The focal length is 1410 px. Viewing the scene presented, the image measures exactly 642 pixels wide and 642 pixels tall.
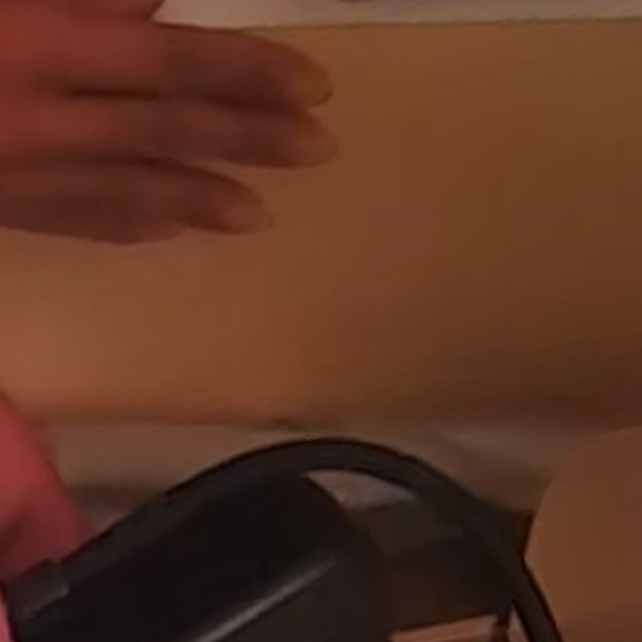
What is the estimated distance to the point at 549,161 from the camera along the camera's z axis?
18.78 inches

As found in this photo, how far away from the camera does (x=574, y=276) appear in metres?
0.51

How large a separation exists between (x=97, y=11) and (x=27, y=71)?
0.03 m

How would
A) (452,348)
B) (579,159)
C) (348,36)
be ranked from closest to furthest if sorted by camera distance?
(348,36), (579,159), (452,348)

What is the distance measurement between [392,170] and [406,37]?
5.2 centimetres

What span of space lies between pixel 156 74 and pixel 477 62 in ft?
0.34

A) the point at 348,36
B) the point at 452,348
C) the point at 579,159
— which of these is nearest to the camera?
the point at 348,36

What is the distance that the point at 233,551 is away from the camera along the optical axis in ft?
0.70

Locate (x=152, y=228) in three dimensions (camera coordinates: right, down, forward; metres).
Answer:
(-0.057, -0.031, 0.471)

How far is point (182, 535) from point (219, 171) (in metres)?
0.25

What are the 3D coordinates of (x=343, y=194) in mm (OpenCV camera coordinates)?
(7, -43, 477)

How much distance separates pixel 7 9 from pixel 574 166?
0.20 meters

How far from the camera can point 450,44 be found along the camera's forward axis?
1.444ft

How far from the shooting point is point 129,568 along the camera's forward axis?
208 millimetres

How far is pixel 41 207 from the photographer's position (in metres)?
0.44

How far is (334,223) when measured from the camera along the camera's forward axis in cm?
48.6

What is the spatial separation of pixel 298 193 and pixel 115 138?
0.07 meters

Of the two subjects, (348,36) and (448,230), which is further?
(448,230)

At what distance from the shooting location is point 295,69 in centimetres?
42.7

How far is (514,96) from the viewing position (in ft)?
1.50

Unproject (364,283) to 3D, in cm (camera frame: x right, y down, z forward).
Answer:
(1.5, -1.4, 50.6)

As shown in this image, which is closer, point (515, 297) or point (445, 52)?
point (445, 52)

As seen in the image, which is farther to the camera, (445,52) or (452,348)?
(452,348)
